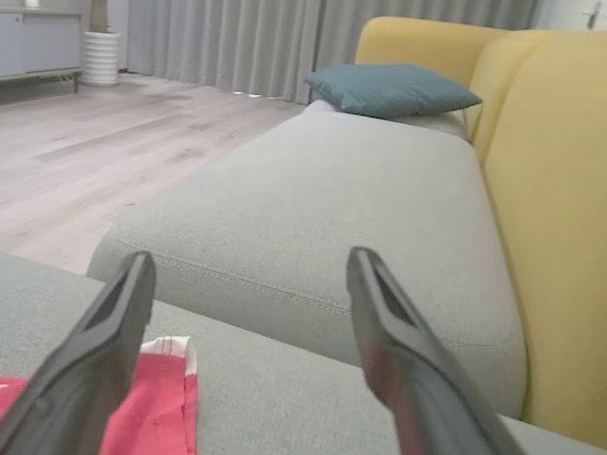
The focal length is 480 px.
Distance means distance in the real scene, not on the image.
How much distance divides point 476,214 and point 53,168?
1.512 m

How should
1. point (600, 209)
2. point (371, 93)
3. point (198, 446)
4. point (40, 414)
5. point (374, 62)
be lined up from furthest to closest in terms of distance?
point (374, 62)
point (371, 93)
point (600, 209)
point (198, 446)
point (40, 414)

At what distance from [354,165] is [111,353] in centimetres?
92.7

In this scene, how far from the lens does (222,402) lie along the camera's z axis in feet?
1.072

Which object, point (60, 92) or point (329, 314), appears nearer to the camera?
point (329, 314)

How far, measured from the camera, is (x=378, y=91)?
159.9 centimetres

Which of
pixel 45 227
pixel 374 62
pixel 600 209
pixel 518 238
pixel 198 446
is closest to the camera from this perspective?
pixel 198 446

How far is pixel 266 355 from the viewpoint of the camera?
391mm

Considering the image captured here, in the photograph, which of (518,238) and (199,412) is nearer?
(199,412)

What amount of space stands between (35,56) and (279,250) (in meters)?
2.668

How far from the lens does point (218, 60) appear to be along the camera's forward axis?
12.628ft

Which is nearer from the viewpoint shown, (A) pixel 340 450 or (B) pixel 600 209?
(A) pixel 340 450

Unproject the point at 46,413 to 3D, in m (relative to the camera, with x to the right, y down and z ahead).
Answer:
(-0.036, 0.027, 0.064)

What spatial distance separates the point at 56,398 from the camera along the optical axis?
2.60 inches

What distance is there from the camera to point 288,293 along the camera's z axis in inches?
22.50

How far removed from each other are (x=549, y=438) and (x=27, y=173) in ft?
5.798

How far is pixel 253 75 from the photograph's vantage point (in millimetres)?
3827

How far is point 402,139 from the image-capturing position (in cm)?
129.2

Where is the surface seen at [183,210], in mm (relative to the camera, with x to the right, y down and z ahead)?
(-174, -25, 679)

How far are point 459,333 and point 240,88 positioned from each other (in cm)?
362.2

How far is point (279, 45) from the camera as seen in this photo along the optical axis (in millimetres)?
3703

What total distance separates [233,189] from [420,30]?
225.8 centimetres

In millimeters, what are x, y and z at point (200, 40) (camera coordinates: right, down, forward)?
(-837, -1533, 3825)
